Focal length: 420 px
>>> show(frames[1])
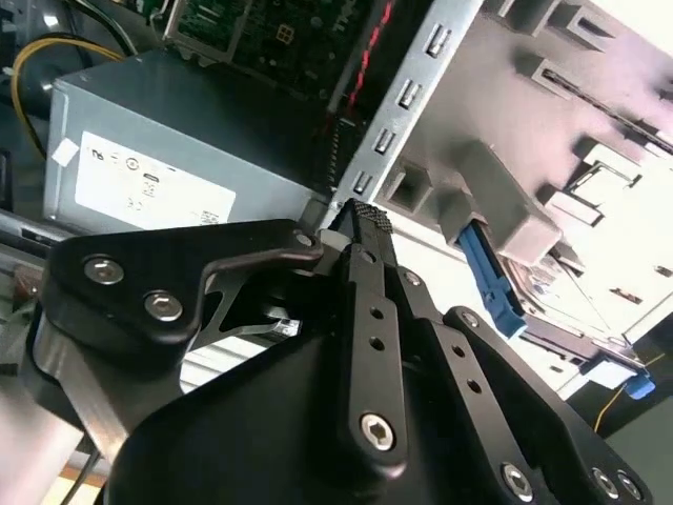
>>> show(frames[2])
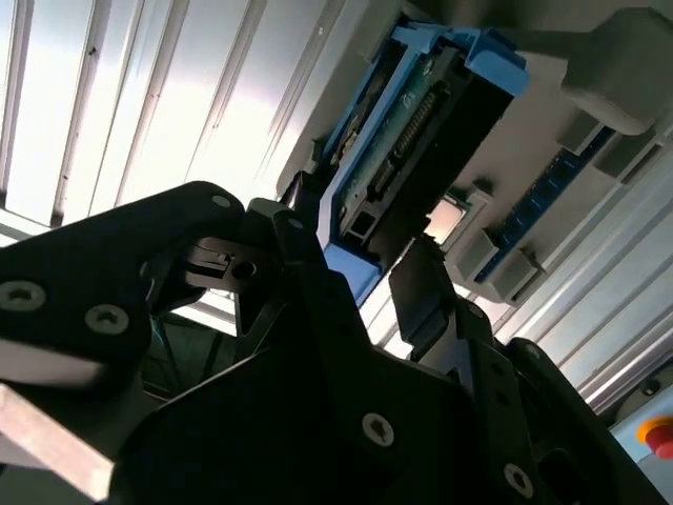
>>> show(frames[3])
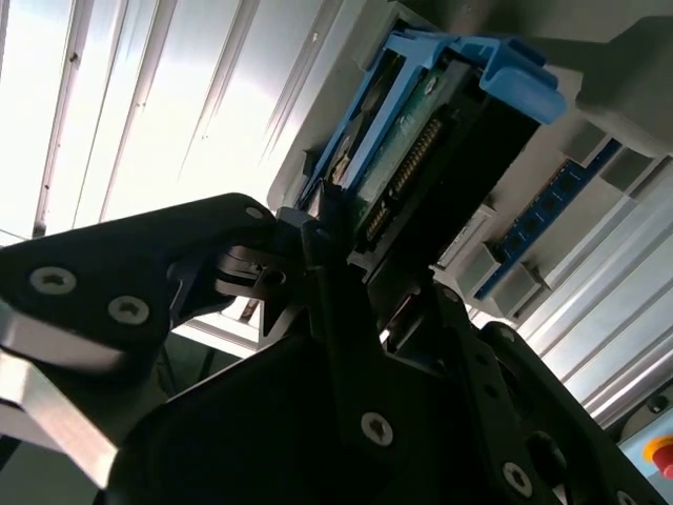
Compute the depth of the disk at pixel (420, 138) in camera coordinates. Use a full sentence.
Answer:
Along the camera's viewing axis, the disk at pixel (420, 138) is 10.5 cm out.
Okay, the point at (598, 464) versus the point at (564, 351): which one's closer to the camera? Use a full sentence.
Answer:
Out of the point at (598, 464) and the point at (564, 351), closest to the camera is the point at (598, 464).
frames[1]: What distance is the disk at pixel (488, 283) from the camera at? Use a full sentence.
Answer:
The camera is separated from the disk at pixel (488, 283) by 28.9 cm.
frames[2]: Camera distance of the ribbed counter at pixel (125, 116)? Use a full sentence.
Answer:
The distance from the camera to the ribbed counter at pixel (125, 116) is 27.4 cm.
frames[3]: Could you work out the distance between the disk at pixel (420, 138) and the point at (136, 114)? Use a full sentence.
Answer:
The segment joining the disk at pixel (420, 138) and the point at (136, 114) has a length of 21.7 cm.
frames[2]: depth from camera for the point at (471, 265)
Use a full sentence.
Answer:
The point at (471, 265) sits 30.2 cm from the camera.
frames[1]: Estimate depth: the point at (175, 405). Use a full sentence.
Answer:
The range from the camera to the point at (175, 405) is 6.2 cm.
